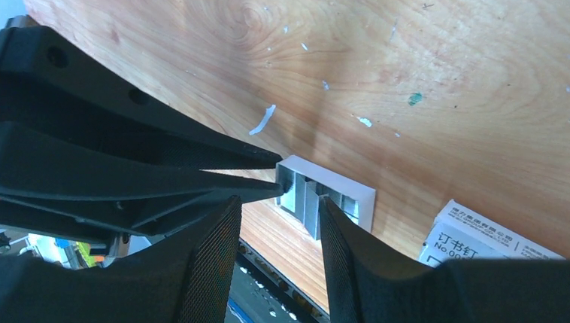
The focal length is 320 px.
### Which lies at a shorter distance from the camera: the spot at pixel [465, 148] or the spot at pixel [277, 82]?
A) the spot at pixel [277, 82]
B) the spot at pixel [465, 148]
B

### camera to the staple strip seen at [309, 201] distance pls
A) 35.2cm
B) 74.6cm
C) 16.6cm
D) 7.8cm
C

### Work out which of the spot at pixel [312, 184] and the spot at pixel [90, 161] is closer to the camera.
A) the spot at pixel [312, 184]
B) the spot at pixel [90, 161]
B

